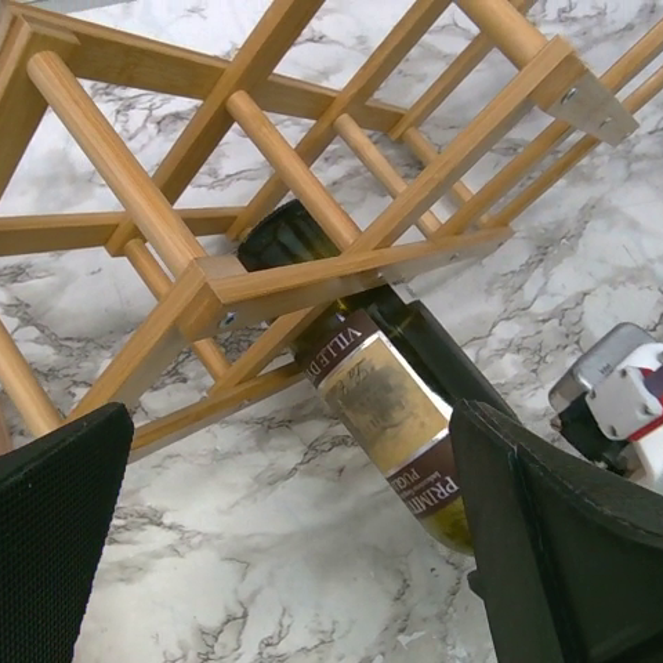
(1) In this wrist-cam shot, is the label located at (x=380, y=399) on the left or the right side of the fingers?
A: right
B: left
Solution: A
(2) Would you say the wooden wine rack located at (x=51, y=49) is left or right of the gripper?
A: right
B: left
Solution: B
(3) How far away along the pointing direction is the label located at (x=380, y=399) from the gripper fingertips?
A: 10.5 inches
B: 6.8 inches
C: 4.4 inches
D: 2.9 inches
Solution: D
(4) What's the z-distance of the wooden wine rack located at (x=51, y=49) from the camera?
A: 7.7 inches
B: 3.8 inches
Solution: A
